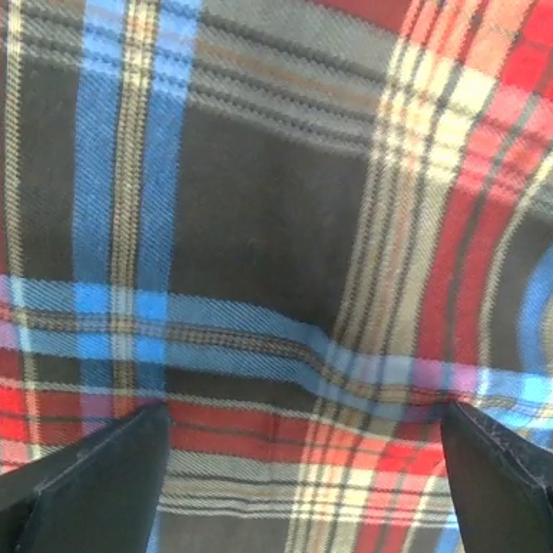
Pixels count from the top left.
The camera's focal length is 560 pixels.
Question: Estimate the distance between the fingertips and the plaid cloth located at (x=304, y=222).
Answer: about 0.051 metres

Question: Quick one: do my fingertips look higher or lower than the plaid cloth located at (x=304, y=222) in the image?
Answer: lower

